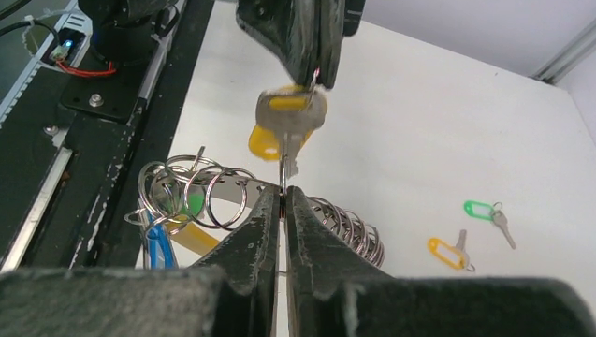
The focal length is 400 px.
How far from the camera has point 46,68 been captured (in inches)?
16.69

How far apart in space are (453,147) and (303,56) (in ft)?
1.684

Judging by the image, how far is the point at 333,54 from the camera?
0.129m

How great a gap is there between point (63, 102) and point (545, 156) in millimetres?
692

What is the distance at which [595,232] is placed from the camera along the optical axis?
1.952 ft

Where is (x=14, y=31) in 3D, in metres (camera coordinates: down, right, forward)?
(-0.155, -0.321, 0.436)

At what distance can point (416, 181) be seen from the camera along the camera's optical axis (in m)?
0.529

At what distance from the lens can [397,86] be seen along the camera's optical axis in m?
0.623

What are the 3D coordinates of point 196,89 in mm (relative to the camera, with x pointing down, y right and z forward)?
(-97, -126, 488)

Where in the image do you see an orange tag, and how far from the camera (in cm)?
(265, 144), 14.0 cm

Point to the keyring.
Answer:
[207, 191]

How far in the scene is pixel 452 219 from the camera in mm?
516

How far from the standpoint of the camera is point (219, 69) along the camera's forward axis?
517mm

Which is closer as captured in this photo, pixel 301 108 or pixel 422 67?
pixel 301 108

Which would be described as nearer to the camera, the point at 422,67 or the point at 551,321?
the point at 551,321

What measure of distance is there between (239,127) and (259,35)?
31.1 cm

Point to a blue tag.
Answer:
(153, 245)

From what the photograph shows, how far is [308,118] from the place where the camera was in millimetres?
134

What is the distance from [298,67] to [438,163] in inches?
18.65

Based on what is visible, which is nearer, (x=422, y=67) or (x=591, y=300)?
(x=591, y=300)
